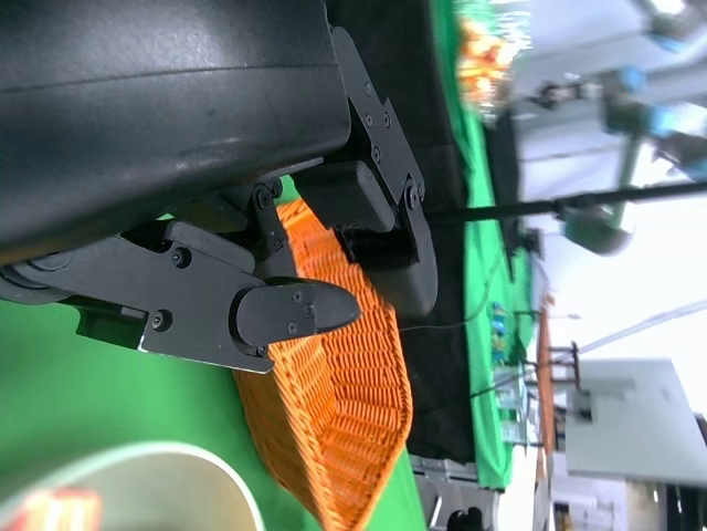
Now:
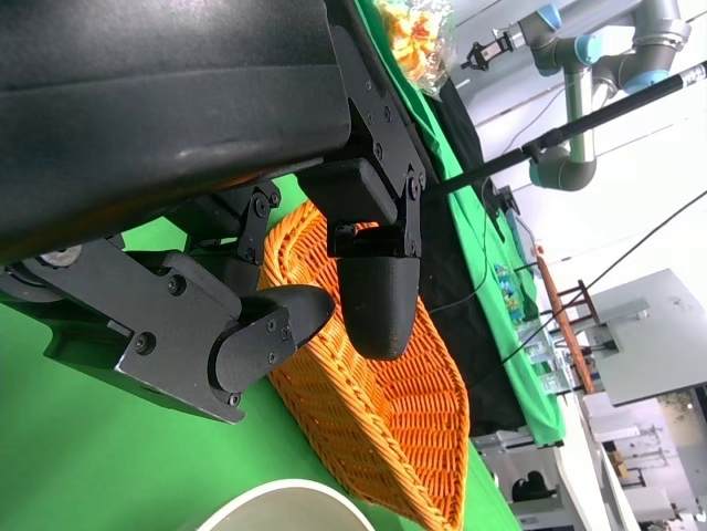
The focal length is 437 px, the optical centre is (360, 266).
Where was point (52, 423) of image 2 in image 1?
[8, 330]
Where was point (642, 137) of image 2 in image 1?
[687, 222]
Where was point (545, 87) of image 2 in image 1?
[604, 145]
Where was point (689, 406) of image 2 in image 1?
[656, 498]
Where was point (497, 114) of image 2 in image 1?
[550, 156]
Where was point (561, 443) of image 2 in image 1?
[502, 490]
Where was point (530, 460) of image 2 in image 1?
[478, 496]
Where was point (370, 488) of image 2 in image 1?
[286, 476]
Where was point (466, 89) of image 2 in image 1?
[525, 123]
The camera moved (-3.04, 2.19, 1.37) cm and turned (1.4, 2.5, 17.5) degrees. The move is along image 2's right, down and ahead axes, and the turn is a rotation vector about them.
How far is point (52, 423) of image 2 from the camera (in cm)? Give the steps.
In image 1: (8, 330)
Lens distortion: too large to triangulate
Estimated depth ≈ 21.0 cm
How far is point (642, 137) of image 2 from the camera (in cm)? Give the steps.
In image 1: (687, 222)
Lens distortion: small
Without the rotation = (687, 222) rotated by (-1.4, -2.5, -17.5) degrees = (632, 144)
Parallax in x = 632 - 642 = -10 px
Pixels from centre = 632 - 360 = 272 px
Depth = (focal length · move right - pixels from centre · move ahead) / parallax = (437 · (-3.04) - 272 · 1.37) / (-10) = (-1328.48 - 372.64) / (-10) = -1701.12 / (-10) = 170.1 cm
